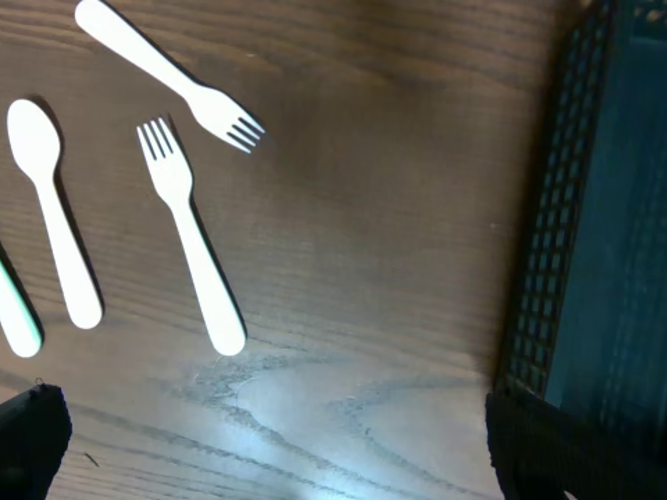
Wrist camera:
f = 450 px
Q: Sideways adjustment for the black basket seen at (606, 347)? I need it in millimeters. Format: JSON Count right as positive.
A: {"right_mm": 209}
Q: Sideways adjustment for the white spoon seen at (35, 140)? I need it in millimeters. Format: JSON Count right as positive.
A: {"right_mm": -163}
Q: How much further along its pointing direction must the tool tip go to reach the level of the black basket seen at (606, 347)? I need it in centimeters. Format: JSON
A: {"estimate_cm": 15.2}
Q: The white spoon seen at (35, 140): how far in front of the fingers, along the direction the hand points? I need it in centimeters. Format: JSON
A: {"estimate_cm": 24.1}
